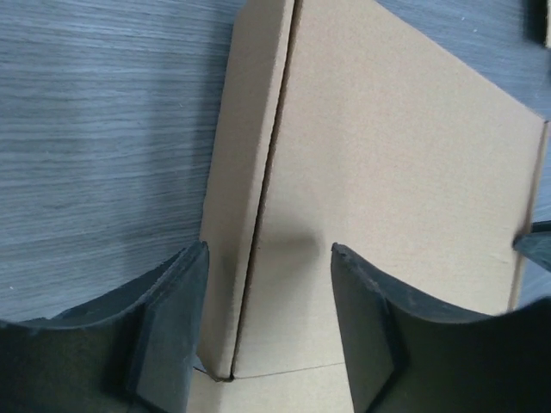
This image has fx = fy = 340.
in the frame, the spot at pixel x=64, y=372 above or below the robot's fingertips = below
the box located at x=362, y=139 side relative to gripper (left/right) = right
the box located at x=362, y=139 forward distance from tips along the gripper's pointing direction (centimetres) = 4.8
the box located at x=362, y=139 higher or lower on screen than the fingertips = higher
